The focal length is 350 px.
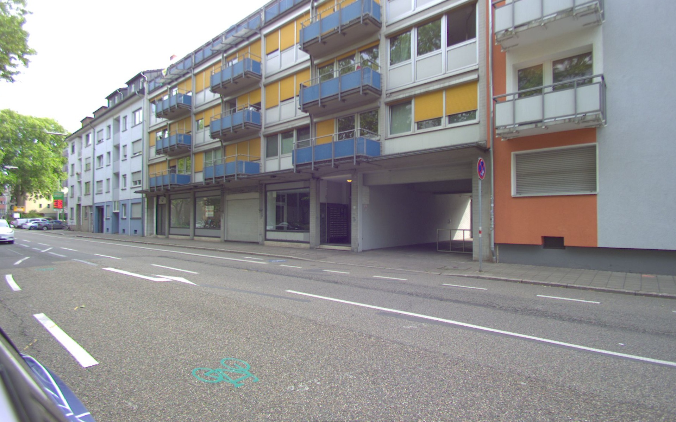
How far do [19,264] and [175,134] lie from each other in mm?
16717

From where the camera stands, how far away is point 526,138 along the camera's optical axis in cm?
1067

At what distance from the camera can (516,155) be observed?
11.1 meters

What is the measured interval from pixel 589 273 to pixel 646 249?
141 cm

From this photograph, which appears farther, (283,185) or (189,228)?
(189,228)

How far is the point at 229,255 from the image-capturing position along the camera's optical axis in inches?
640

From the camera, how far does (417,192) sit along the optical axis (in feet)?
63.0

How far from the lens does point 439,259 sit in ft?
40.9

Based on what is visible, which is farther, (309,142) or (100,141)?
(100,141)

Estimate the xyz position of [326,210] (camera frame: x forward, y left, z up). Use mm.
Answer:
(17266, 309, -11)

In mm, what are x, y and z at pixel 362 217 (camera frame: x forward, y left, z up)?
(15447, -1329, -347)

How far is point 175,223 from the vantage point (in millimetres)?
27729

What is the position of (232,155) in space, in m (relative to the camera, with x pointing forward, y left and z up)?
(21.74, 6.20, 3.24)

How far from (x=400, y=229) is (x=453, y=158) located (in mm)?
6217

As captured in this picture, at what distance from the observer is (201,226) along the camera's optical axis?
25126 mm

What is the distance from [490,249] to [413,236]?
7.41 meters

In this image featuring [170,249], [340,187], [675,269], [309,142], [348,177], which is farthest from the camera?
[170,249]

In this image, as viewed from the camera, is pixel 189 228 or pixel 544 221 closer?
pixel 544 221

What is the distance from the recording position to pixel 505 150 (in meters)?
11.1

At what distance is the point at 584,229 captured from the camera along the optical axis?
9677 mm

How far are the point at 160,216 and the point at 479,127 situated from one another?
2517 centimetres

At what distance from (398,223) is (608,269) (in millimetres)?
9290

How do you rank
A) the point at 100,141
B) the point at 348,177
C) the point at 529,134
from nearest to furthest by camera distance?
the point at 529,134, the point at 348,177, the point at 100,141
